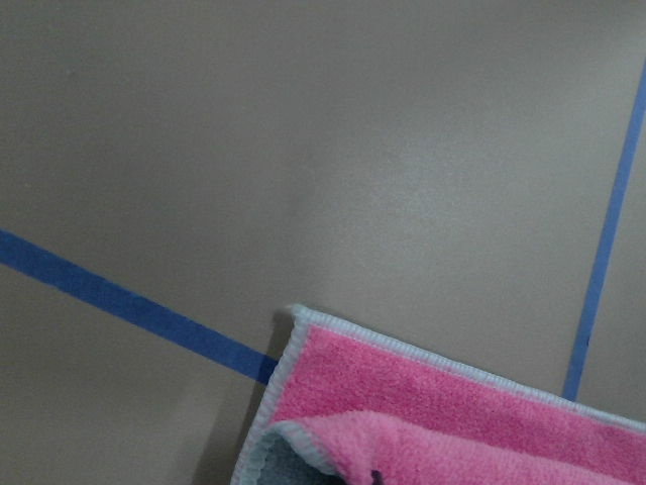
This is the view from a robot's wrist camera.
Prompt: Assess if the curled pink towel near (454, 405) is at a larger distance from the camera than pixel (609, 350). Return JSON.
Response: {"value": false}

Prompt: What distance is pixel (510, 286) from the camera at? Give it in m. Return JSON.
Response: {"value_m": 0.235}

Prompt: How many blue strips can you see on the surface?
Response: Two blue strips.

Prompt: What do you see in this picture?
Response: A pink cloth with pale edging lies partly folded over on a plain greyish surface marked with strips of blue tape.

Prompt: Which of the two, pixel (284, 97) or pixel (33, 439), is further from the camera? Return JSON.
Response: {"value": "pixel (284, 97)"}

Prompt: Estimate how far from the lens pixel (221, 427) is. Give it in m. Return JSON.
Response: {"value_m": 0.176}

